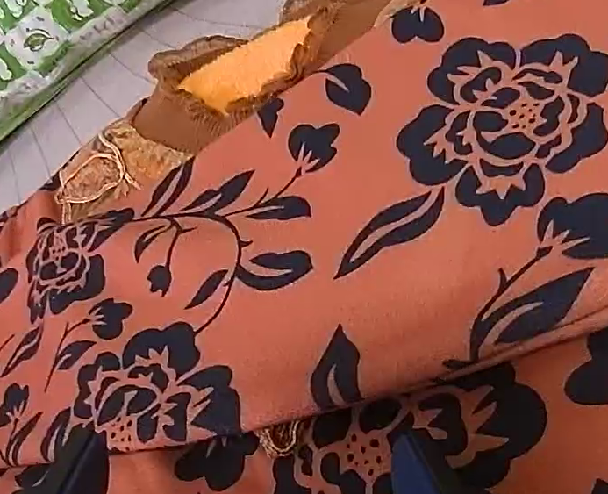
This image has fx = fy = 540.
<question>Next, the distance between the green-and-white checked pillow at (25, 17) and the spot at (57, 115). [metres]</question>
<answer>Roughly 0.088 metres.</answer>
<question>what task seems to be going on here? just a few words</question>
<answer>handling or folding fabric</answer>
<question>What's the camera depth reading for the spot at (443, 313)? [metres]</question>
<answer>Around 0.120 metres.</answer>
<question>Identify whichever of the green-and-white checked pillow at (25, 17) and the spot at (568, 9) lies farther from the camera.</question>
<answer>The green-and-white checked pillow at (25, 17) is the farther one.</answer>
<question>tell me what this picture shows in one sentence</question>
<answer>two dark gripper fingers are at the bottom edge over coral fabric with a navy flower print, with some brown and orange fabric behind it and a green and white patterned item in the top left corner.</answer>
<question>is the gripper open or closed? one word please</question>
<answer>open</answer>
